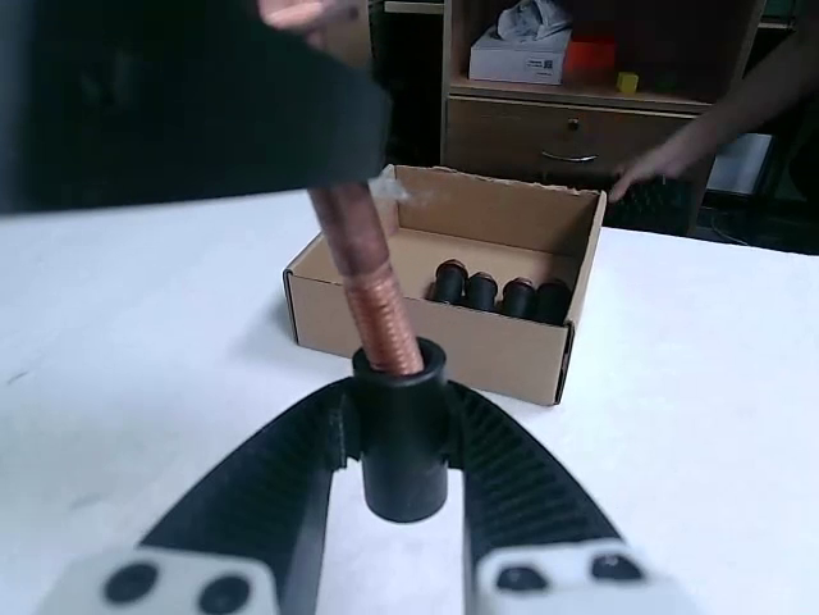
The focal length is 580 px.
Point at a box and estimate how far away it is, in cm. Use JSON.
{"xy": [495, 60], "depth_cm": 115.2}
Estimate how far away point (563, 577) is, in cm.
7.6
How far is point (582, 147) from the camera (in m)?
1.115
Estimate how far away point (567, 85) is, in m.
1.134
